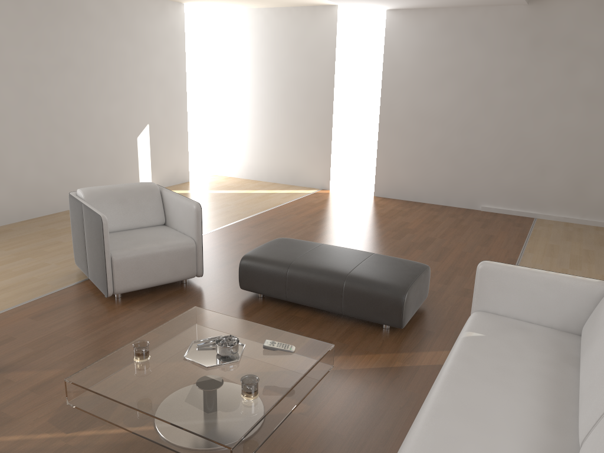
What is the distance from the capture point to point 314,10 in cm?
735

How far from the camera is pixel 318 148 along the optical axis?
25.6 ft

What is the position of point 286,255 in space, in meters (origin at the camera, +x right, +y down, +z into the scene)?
(-0.12, 0.22, 3.86)

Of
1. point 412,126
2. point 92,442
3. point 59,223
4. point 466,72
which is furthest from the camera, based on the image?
point 412,126

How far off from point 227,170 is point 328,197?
2121 millimetres

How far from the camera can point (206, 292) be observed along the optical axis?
13.2ft

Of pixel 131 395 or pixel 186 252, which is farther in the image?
pixel 186 252

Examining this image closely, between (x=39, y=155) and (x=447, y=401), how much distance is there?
17.6 feet

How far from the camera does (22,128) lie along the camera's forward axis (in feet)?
18.4

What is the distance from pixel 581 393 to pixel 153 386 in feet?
5.81

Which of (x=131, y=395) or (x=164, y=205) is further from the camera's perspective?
(x=164, y=205)

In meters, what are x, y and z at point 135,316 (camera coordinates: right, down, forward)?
(-1.14, 0.62, 3.59)

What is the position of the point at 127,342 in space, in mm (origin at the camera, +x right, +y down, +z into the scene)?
(-1080, 718, 3242)

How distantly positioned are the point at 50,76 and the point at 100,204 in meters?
2.54

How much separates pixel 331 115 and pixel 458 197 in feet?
7.02

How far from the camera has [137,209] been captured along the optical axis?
432 centimetres

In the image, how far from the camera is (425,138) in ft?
23.1

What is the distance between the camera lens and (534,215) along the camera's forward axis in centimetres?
659

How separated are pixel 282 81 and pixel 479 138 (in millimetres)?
2993

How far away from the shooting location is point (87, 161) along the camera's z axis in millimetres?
6425

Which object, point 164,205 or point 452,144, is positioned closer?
point 164,205

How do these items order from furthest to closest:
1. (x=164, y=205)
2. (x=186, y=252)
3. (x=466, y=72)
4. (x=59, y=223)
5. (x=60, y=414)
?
(x=466, y=72) > (x=59, y=223) > (x=164, y=205) > (x=186, y=252) > (x=60, y=414)

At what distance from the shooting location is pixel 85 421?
2.50 metres
